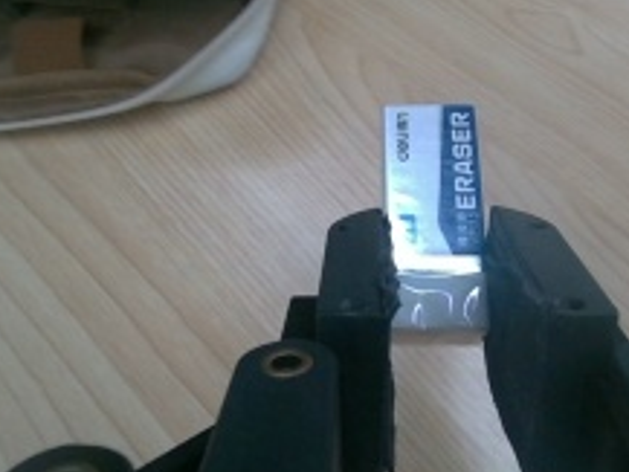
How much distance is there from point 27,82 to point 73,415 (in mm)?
116

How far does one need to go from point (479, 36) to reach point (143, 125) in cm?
11.8

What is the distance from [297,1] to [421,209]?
16.0cm

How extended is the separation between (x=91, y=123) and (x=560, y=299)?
0.608 ft

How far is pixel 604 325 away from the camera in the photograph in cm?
6.9

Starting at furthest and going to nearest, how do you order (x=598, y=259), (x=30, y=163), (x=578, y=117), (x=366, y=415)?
(x=30, y=163)
(x=578, y=117)
(x=598, y=259)
(x=366, y=415)

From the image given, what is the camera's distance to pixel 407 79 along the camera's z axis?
0.208m

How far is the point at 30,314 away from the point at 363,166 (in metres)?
0.105

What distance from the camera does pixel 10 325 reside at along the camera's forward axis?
0.614 feet

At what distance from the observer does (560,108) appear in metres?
0.193

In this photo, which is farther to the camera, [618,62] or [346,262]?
[618,62]

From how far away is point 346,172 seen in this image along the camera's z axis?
0.194m

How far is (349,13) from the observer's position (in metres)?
0.226

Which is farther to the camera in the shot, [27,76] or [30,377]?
[27,76]

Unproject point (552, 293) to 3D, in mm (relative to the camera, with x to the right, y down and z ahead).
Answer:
(29, 7, 73)

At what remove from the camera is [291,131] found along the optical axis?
20.5 centimetres

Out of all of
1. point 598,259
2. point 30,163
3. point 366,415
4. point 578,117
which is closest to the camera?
point 366,415

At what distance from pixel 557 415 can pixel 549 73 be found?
0.509ft

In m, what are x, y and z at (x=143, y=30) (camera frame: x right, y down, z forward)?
(-0.059, -0.072, 0.227)

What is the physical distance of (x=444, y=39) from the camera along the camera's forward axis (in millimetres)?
214

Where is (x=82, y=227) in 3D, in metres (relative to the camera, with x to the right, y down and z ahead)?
(-0.069, -0.003, 0.199)

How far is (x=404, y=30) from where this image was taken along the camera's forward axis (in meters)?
0.219

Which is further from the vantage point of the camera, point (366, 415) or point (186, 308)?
point (186, 308)
